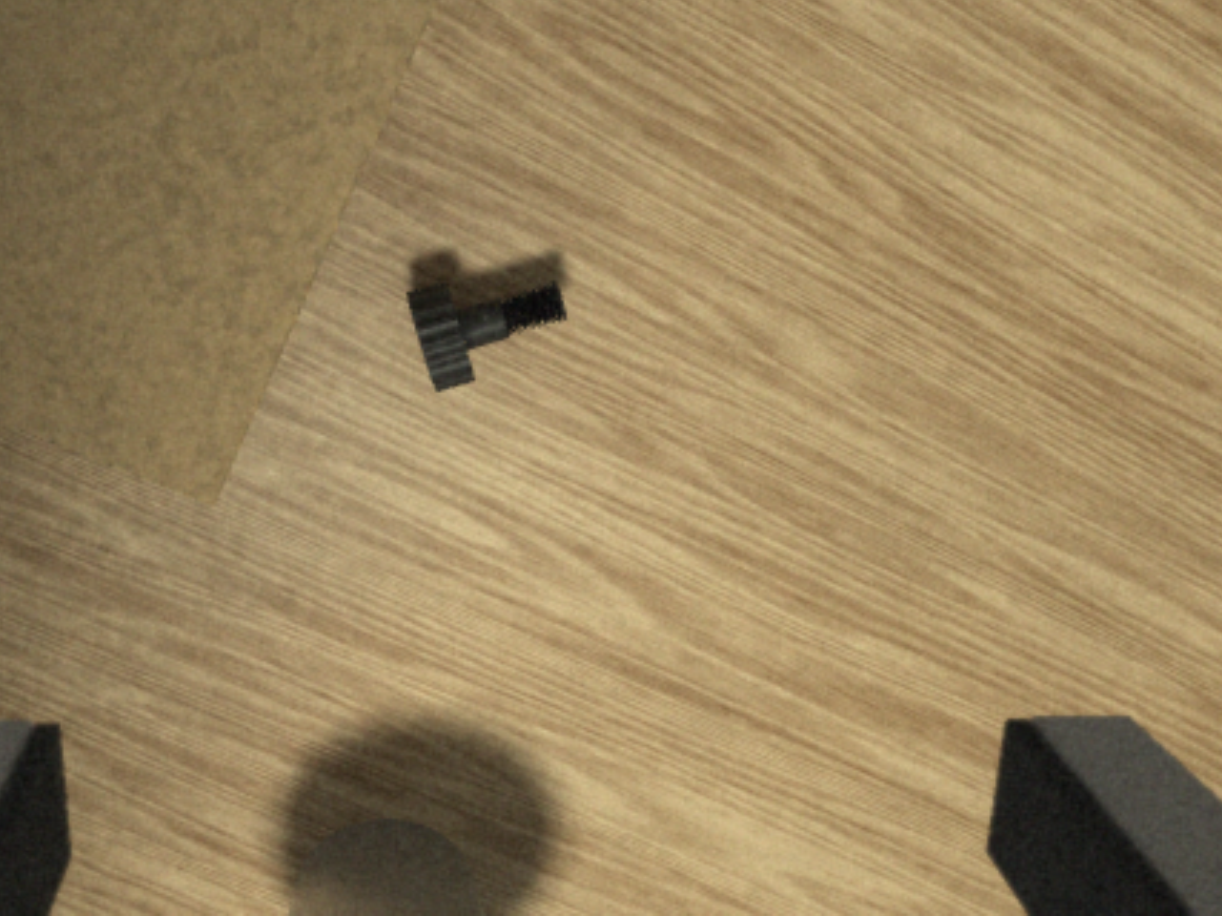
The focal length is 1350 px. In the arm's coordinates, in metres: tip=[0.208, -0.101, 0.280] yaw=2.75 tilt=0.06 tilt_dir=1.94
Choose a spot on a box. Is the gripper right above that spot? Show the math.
Box: at (87, 144)
Going straight down, the gripper lands at: (411, 222)
Gap right in the picture ≈ -0.058 m
Gap up in the picture ≈ 0.030 m
Picture right, in the arm's axes = (cos(yaw), sin(yaw)) = (cos(2.75), sin(2.75)) = (-0.924, 0.382)
Picture up, in the arm's axes = (-sin(yaw), cos(yaw)) = (-0.382, -0.924)
Move = gap right × picture right + gap up × picture up = -0.058 × (-0.924, 0.382) + 0.030 × (-0.382, -0.924) = (0.042, -0.050) m
New position = tip + move = (0.208, -0.101) + (0.042, -0.050) = (0.250, -0.151) m
Length of the move = √(0.042² + (-0.050)²) = 0.065 m
Lined up (within 0.02 m)? 0.065 ≥ 0.02, so no
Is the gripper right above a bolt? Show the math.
Bolt: at (473, 327)
Going straight down, the gripper lands at: (411, 222)
Gap right in the picture ≈ 0.013 m
Gap up in the picture ≈ -0.021 m
Picture right, in the arm's axes = (cos(yaw), sin(yaw)) = (cos(2.75), sin(2.75)) = (-0.924, 0.382)
Picture up, in the arm's axes = (-sin(yaw), cos(yaw)) = (-0.382, -0.924)
Move = gap right × picture right + gap up × picture up = 0.013 × (-0.924, 0.382) + (-0.021) × (-0.382, -0.924) = (-0.004, 0.024) m
New position = tip + move = (0.208, -0.101) + (-0.004, 0.024) = (0.204, -0.077) m
Length of the move = √((-0.004)² + 0.024²) = 0.024 m
Lined up (within 0.02 m)? 0.024 ≥ 0.02, so no
